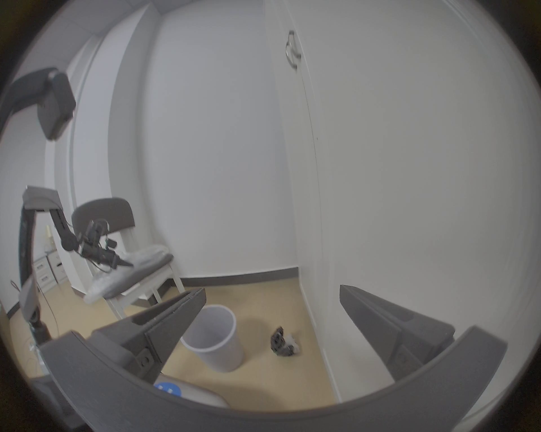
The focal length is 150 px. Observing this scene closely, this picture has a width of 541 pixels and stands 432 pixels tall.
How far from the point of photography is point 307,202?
441 mm

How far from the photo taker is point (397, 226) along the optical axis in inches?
4.54

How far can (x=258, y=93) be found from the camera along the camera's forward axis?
2.503ft

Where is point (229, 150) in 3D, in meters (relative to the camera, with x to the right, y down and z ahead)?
(-0.250, -0.416, 0.848)

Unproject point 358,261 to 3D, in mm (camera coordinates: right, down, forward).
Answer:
(135, 68, 193)

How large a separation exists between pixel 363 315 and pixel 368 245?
135 mm

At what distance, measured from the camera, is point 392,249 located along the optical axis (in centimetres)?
12.4

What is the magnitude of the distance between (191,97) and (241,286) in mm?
1413

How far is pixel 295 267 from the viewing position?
1.02 meters

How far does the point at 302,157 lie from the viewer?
415mm

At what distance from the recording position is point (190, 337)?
44.1 centimetres

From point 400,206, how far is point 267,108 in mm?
971

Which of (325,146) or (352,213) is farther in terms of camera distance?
(325,146)

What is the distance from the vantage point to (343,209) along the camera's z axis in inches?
8.90

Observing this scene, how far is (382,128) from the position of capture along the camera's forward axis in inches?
4.22

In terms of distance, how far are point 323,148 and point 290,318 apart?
0.82m

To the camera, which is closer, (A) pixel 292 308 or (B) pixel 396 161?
(B) pixel 396 161

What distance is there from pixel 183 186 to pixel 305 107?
0.90 m

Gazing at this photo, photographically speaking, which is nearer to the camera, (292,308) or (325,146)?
(325,146)

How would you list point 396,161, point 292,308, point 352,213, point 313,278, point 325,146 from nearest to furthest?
point 396,161 → point 352,213 → point 325,146 → point 313,278 → point 292,308

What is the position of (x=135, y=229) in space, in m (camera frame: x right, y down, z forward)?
(-0.898, 0.086, 0.755)

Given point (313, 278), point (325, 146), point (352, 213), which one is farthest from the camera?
point (313, 278)

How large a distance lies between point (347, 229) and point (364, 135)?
146 millimetres
